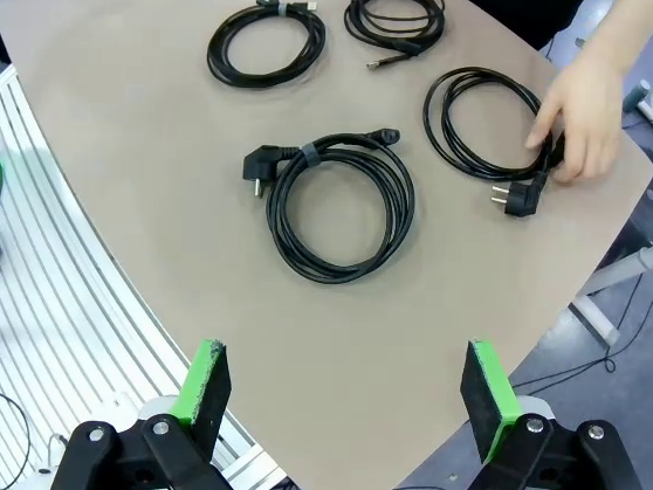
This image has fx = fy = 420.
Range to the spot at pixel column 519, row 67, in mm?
494 millimetres
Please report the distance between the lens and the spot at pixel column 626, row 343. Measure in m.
1.228 metres
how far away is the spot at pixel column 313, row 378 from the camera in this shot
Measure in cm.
40.3 centimetres
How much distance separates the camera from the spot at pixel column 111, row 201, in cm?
46.6 centimetres
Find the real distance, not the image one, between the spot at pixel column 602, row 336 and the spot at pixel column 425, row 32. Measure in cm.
124.3 centimetres
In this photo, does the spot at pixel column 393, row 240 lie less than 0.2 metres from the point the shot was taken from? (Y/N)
N
